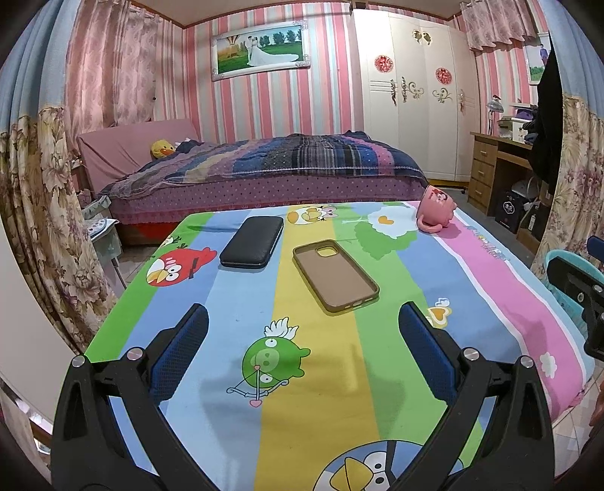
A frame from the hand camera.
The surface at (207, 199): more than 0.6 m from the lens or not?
yes
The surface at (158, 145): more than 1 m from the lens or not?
yes
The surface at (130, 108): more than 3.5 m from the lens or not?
no
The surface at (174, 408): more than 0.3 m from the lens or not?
no
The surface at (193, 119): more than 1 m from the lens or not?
yes
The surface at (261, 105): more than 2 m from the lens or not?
yes
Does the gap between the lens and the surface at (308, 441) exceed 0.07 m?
yes
